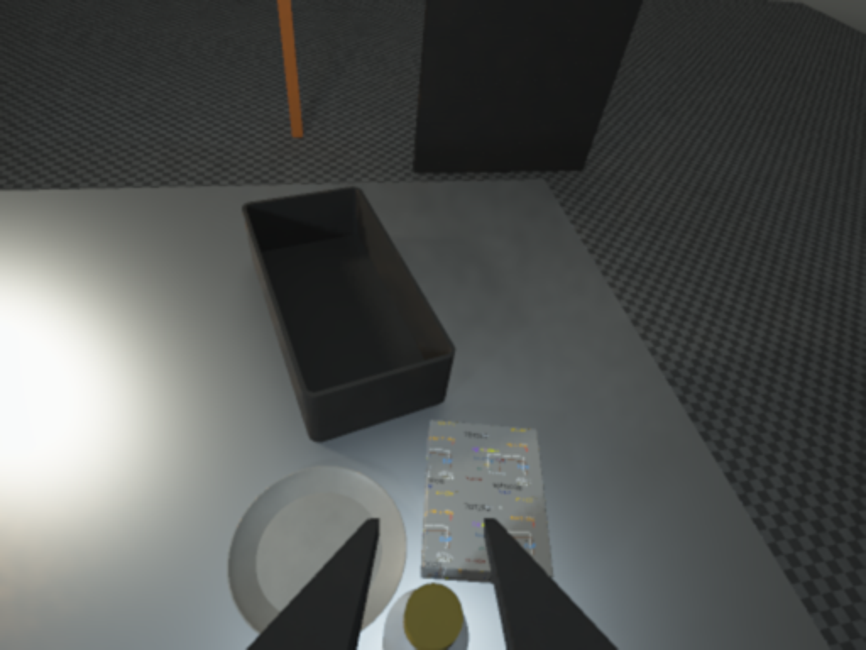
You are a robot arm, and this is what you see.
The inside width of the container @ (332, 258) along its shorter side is 133 mm.
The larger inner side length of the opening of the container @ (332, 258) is 274 mm.
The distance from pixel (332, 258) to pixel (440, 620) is 463 mm.
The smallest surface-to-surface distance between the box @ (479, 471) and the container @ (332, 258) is 28 mm.
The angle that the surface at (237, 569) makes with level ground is 28°.
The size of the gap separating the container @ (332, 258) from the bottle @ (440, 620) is 168 mm.
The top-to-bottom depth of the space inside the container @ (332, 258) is 70 mm.
